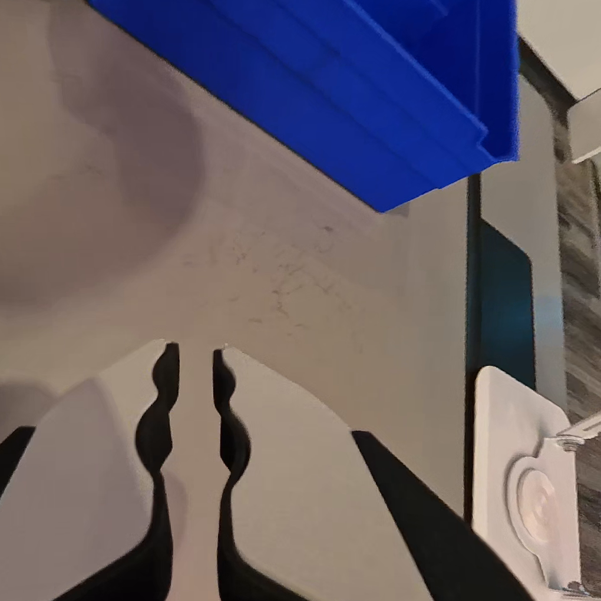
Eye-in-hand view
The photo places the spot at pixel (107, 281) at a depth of 0.251 m.
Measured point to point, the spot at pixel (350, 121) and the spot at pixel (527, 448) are 0.334 m apart.
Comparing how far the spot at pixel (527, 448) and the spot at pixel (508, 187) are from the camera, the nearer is the spot at pixel (527, 448).
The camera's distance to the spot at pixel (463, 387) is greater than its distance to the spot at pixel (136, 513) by 0.381 m.
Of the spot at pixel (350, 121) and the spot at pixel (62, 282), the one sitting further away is the spot at pixel (350, 121).
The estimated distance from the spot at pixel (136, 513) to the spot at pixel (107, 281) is 0.206 m.
